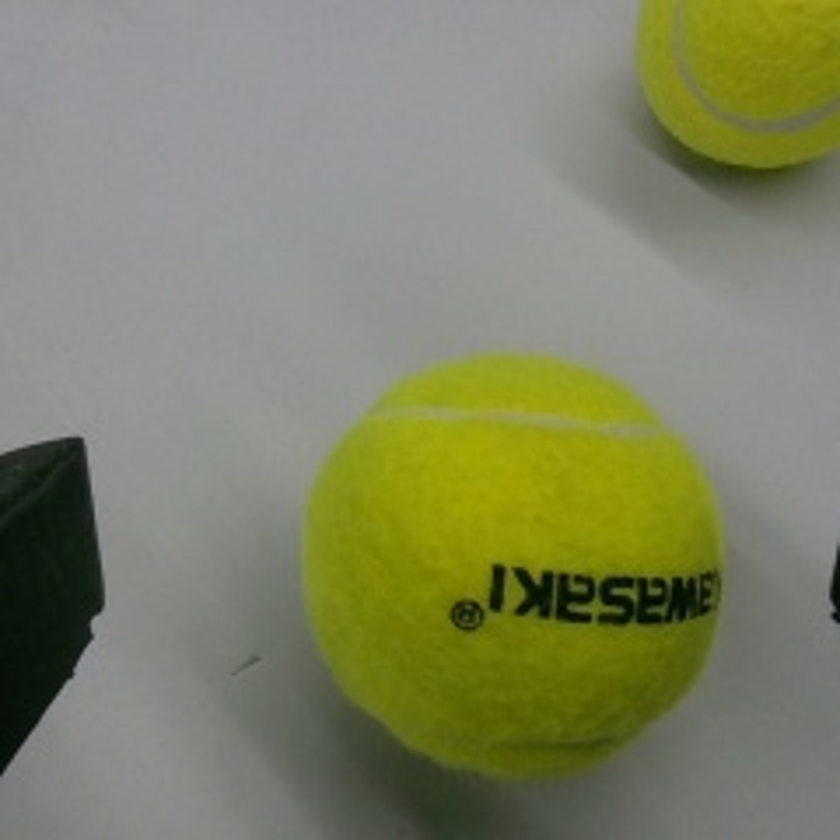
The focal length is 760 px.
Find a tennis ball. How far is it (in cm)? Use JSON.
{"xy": [512, 533], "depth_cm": 9.7}
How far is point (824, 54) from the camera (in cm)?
15.8
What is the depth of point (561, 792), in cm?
14.1
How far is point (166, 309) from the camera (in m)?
0.19
